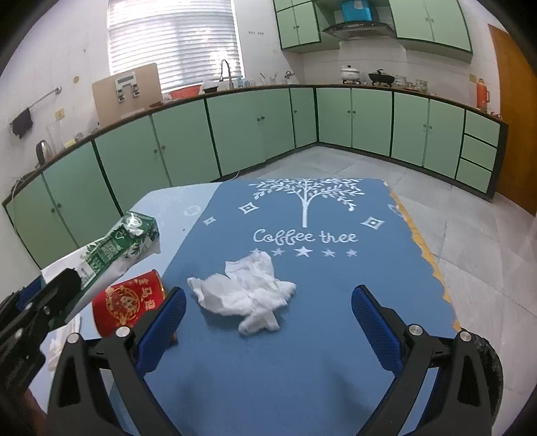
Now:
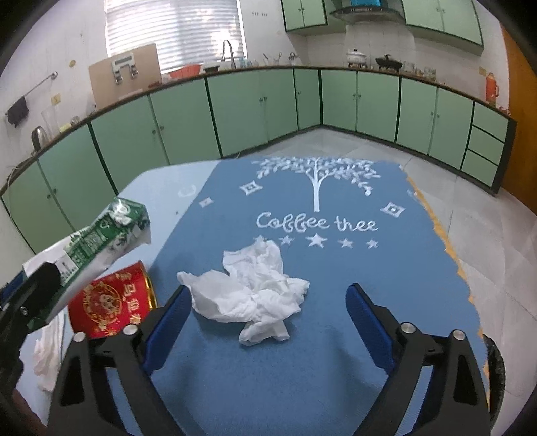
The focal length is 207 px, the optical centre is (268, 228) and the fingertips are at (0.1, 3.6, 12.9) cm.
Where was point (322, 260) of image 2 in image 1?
[308, 267]
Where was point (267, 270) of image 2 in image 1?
[261, 273]
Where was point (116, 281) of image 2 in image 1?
[135, 285]
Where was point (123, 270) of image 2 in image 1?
[141, 276]
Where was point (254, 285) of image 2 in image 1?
[250, 286]
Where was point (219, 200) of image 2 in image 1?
[221, 219]
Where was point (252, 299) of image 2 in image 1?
[249, 296]
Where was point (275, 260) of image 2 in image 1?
[267, 266]
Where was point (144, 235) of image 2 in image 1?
[154, 246]
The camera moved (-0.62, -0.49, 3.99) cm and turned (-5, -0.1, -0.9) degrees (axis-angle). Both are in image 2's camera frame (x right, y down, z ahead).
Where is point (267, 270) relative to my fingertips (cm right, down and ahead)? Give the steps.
Same point in image 1: (261, 273)
Lens distortion: too large to triangulate
Depth ≈ 14.0 cm
Right of the camera = (x - centre x) * depth / focal length = (267 - 268) * 14.0 / 207 = -0.1 cm
Down from the camera = (y - centre y) * depth / focal length = (270 - 228) * 14.0 / 207 = 2.8 cm
Offset = (right, down, depth) - fingertips = (-0.1, 2.8, 14.0) - (0.1, 3.6, 12.9) = (-0.2, -0.8, 1.1) cm
Would the fingertips close on that exact spot? maybe
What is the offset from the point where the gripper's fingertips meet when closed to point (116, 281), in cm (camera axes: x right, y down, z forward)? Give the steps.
Same point in image 1: (135, 285)
Lens distortion: too large to triangulate
Depth ≈ 13.8 cm
Right of the camera ≈ -13.1 cm
Down from the camera ≈ 4.6 cm
Offset = (right, down, depth) - fingertips = (-13.1, 4.6, 13.8) - (0.1, 3.6, 12.9) = (-13.2, 1.0, 0.9) cm
Would the fingertips close on that exact spot? no
